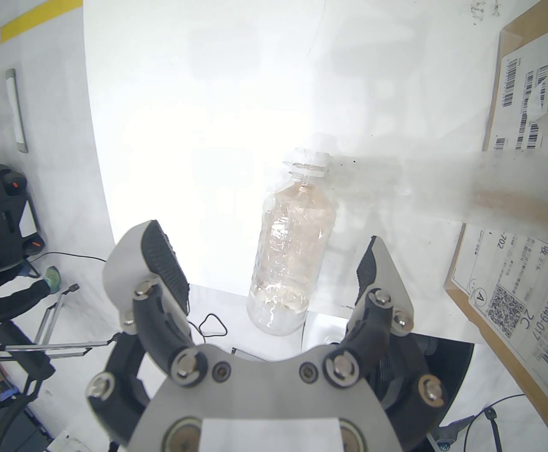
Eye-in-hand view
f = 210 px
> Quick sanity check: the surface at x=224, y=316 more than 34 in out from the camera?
yes
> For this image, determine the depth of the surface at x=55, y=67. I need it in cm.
approx. 90.2 cm
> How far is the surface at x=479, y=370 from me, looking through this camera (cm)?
approx. 50.8 cm
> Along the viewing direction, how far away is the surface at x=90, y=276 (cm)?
approx. 132.1 cm
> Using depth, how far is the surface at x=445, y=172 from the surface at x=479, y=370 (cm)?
approx. 71.1 cm
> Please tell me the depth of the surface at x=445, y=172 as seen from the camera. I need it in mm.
approx. 176 mm
